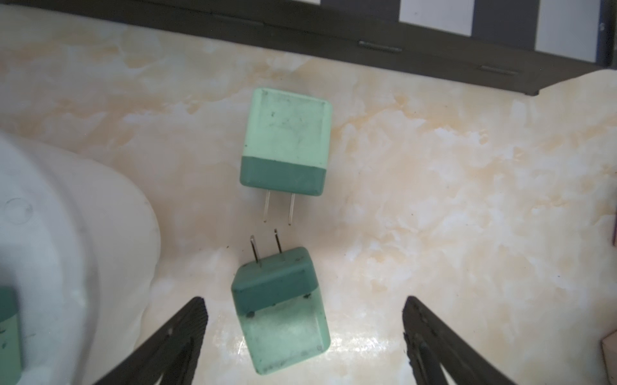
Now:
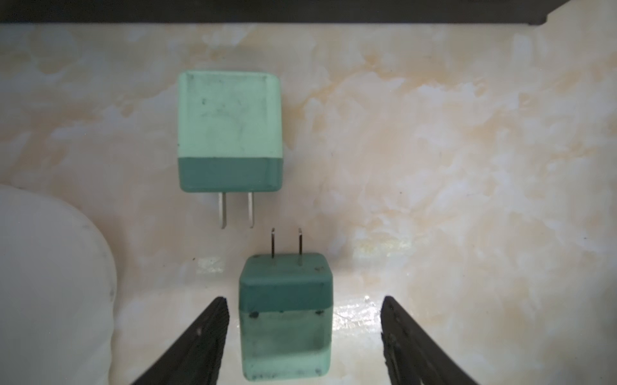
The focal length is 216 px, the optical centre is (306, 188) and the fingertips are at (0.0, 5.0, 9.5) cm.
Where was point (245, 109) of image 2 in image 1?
[304, 126]
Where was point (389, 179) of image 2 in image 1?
[404, 201]
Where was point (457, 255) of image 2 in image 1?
[453, 276]
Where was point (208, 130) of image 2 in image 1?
[272, 137]
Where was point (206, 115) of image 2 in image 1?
[273, 125]
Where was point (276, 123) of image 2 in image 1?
[327, 140]
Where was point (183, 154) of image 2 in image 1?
[248, 153]
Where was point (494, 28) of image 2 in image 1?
[498, 92]
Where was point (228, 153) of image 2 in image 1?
[286, 158]
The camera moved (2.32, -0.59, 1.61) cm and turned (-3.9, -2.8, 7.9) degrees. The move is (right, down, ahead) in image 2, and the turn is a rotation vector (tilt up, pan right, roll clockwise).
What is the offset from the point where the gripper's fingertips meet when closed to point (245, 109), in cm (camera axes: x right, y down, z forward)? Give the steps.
Match in image 1: (304, 126)
Lens distortion: small
Corrected for the turn = (304, 126) rotated by (3.9, 2.8, -7.9) degrees = (305, 110)
Parallax in x = 305 - 245 = 60 px
Pixels from centre = 305 - 306 = -1 px
Depth = (focal length * move right - pixels from centre * move ahead) / parallax = (216 * 2.32 - (-1) * 1.61) / 60 = (501.12 - (-1.61)) / 60 = 502.73 / 60 = 8.4 cm
Right of the camera ≈ -2.4 cm
Down from the camera ≈ -2.9 cm
From the fingertips = (right, down, depth) - fingertips = (-2.4, -2.9, 8.4) - (0.0, 5.0, 9.5) = (-2.4, -7.9, -1.1) cm
Between the fingers? no
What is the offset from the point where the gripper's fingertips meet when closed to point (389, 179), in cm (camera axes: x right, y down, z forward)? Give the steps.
Match in image 1: (404, 201)
Lens distortion: small
Corrected for the turn = (404, 201) rotated by (3.9, 2.8, -7.9) degrees = (417, 172)
Parallax in x = 417 - 389 = 28 px
Pixels from centre = 417 - 306 = 111 px
Depth = (focal length * move right - pixels from centre * move ahead) / parallax = (216 * 2.32 - 111 * 1.61) / 28 = (501.12 - 178.71) / 28 = 322.41 / 28 = 11.5 cm
Right of the camera = (x - centre x) * depth / focal length = (389 - 306) * 11.5 / 216 = 4.4 cm
Down from the camera = (y - centre y) * depth / focal length = (179 - 188) * 11.5 / 216 = -0.5 cm
From the fingertips = (right, down, depth) - fingertips = (4.4, -0.5, 11.5) - (0.0, 5.0, 9.5) = (4.4, -5.5, 2.0) cm
Between the fingers? no
